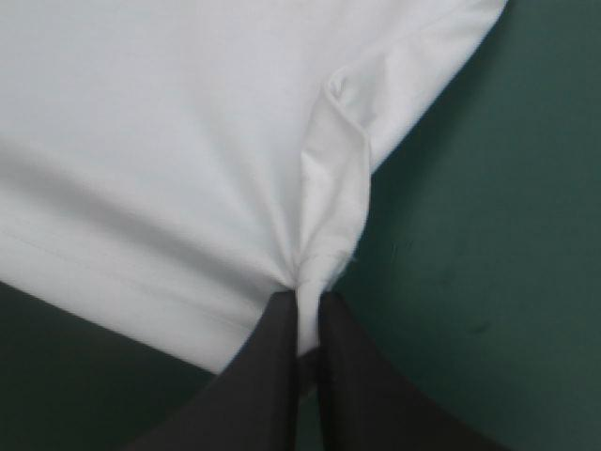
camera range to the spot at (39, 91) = 0.212m.
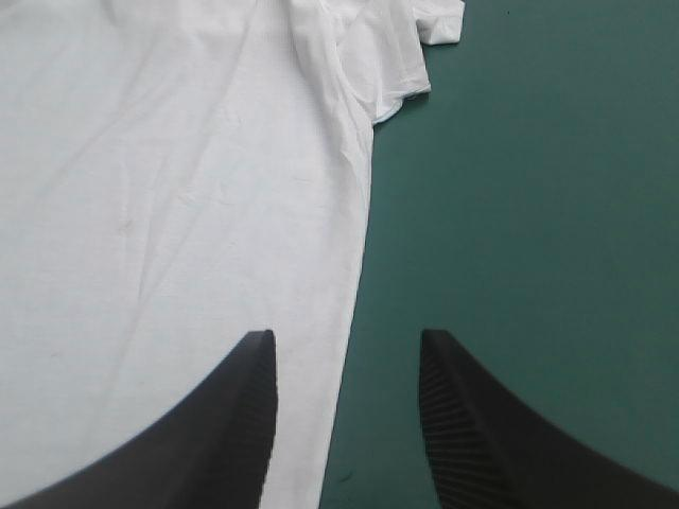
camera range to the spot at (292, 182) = 0.378m.
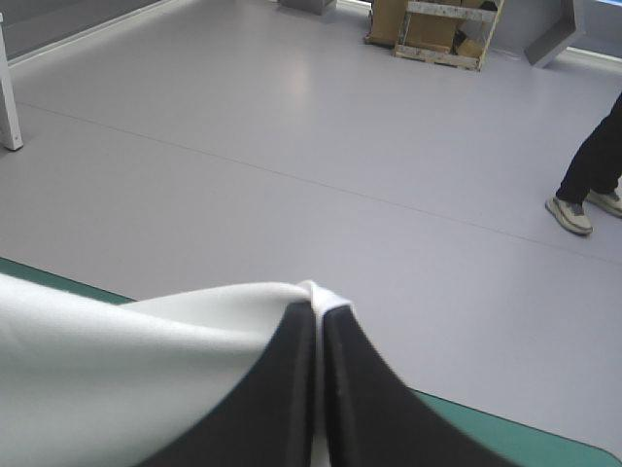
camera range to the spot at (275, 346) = 0.094m.
